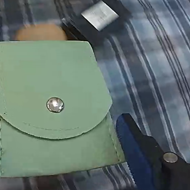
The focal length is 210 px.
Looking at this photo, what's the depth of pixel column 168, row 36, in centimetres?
~22 cm.
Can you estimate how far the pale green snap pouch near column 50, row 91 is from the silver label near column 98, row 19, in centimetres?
~9 cm.
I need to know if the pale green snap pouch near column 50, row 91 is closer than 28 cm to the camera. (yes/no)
Yes.
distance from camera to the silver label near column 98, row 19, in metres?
~0.18 m.
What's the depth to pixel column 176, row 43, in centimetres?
~22 cm.
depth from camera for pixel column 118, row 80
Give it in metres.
~0.18 m.
